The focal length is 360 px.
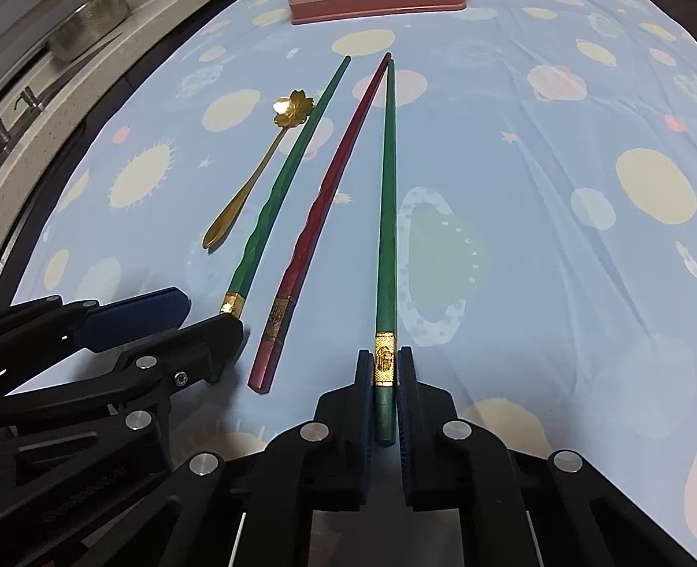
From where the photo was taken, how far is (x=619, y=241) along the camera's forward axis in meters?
0.122

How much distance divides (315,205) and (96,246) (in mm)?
172

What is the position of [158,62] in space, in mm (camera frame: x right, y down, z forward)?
(-309, -338, 424)

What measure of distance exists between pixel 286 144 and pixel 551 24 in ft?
0.854

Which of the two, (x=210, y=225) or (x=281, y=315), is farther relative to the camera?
(x=210, y=225)

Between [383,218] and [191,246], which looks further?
[191,246]

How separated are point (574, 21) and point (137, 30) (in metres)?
0.557

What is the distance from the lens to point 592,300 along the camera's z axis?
0.115 m

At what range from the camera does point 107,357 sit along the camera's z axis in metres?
0.161

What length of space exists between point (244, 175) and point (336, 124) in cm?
6.1

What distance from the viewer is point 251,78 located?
0.256 meters

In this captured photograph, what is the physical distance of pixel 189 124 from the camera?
0.245m

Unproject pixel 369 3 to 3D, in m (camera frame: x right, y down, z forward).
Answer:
(0.013, -0.272, 0.272)

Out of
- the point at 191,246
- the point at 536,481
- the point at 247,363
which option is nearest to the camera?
the point at 536,481

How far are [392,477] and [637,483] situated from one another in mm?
89

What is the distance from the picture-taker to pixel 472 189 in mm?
152

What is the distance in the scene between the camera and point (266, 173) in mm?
191

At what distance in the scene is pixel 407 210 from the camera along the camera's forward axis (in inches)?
6.11

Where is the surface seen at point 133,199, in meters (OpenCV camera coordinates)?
(-0.156, -0.058, 0.219)

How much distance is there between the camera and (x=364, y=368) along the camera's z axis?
0.360ft

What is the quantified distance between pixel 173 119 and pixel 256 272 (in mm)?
200

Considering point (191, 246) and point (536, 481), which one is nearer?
point (536, 481)

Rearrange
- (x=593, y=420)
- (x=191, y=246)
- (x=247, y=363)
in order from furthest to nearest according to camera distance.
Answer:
(x=191, y=246) → (x=247, y=363) → (x=593, y=420)
